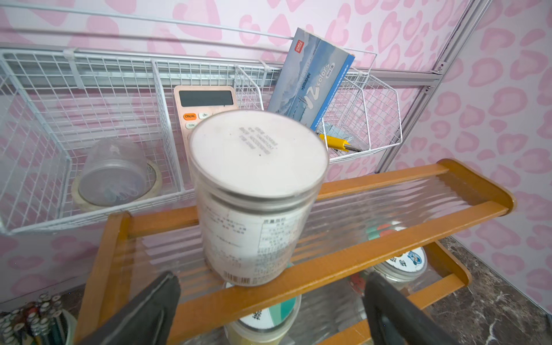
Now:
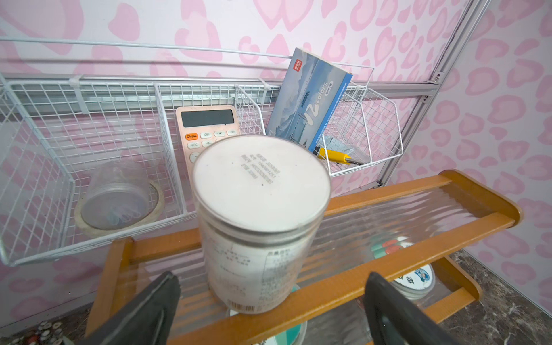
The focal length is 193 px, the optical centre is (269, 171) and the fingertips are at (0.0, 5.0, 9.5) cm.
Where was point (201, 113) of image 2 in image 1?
[199, 93]
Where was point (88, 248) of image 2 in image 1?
[85, 223]
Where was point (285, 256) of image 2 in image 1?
[280, 226]
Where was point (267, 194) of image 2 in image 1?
[264, 163]
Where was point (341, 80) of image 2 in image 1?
[342, 61]
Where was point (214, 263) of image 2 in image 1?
[210, 233]
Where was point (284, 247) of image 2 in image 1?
[280, 216]
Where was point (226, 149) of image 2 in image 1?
[224, 121]
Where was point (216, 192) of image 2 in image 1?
[213, 159]
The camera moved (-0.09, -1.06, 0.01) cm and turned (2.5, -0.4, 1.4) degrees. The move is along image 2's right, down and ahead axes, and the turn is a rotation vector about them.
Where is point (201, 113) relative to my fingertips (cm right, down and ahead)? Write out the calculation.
In image 1: (199, 93)
Lens distortion: small
With the camera's turn undone = (199, 93) rotated by (-2.5, 0.4, -1.4) degrees = (200, 104)
Parallax in y = 104 - 113 = -9 px, too small to triangulate
Depth by eye: about 26.9 cm
Right of the camera: about -9.6 cm
Down from the camera: about -7.7 cm
From the fingertips = (right, down, depth) - fingertips = (-9.6, -7.7, 26.9) - (0.0, 5.0, 9.5) = (-9.6, -12.7, 17.4) cm
Would the fingertips close on that exact spot? no
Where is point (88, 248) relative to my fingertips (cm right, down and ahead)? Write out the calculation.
In image 1: (85, 223)
Lens distortion: small, but non-square pixels can throw off triangulation
Depth by eye: about 16.4 cm
Right of the camera: about -15.5 cm
Down from the camera: about 6.1 cm
From the fingertips = (right, down, depth) - fingertips = (-15.5, 6.1, 16.4) - (0.0, 5.0, 9.5) = (-15.5, 1.1, 6.9) cm
Would the fingertips close on that exact spot? no
